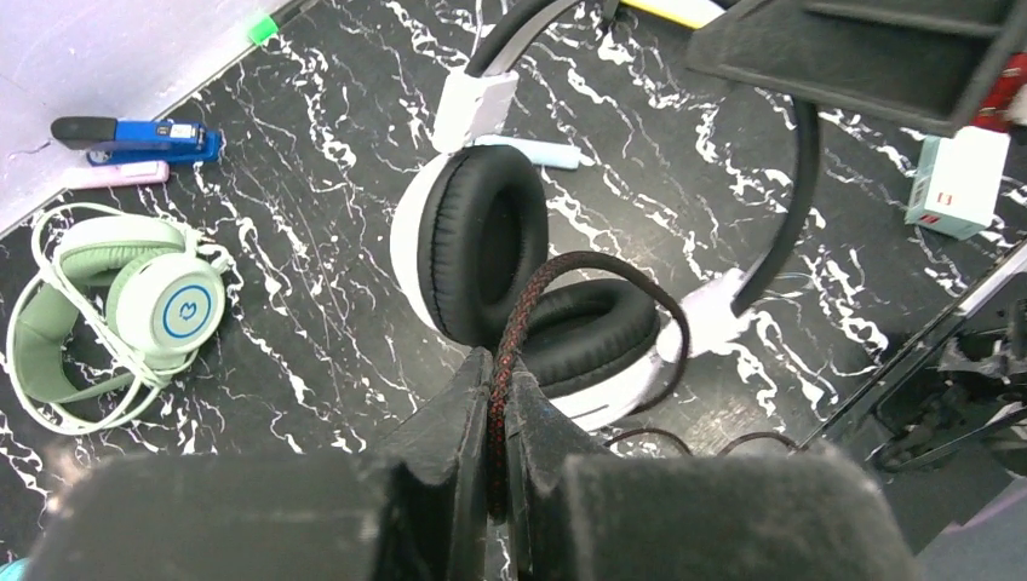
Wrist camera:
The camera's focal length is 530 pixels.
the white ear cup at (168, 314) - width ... 9 centimetres
